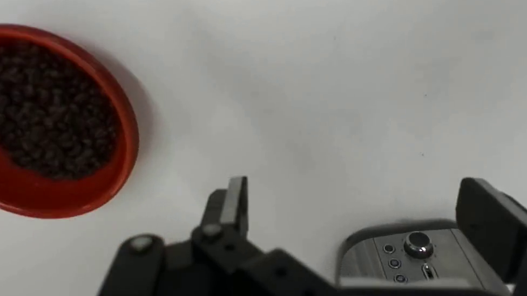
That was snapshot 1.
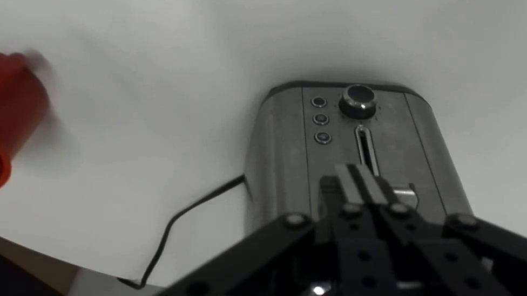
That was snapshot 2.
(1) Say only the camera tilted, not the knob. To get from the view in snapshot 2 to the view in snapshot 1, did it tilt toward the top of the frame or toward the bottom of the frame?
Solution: Toward the top of the frame
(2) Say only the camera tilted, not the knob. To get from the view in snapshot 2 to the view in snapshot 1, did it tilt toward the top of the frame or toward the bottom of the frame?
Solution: Toward the top of the frame
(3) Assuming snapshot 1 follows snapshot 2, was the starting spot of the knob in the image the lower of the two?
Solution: No
